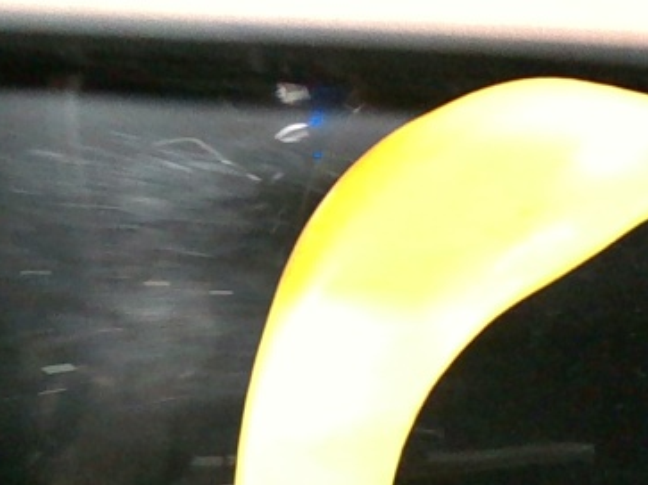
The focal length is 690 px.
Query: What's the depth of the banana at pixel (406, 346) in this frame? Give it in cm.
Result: 12.0
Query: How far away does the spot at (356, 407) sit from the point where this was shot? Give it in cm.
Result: 12.4
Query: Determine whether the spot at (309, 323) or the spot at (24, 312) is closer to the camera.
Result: spot at (309, 323)
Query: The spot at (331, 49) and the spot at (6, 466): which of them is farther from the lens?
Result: spot at (6, 466)
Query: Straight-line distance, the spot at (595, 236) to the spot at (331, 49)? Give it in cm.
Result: 9.9
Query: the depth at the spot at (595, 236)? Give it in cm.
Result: 11.8
